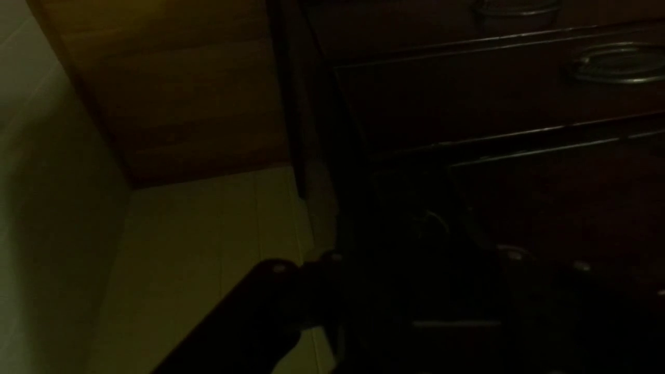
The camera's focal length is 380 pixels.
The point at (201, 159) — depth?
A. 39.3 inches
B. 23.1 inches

A

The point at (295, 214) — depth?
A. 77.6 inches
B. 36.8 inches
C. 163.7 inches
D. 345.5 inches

B

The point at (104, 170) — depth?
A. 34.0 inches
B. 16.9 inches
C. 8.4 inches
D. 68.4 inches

A

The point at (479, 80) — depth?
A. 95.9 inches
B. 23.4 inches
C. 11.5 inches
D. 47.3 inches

C

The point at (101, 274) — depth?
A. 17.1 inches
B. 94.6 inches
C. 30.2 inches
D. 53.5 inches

C

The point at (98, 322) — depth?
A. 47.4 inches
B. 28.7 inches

B

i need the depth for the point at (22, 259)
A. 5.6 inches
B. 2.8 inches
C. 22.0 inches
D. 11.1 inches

C

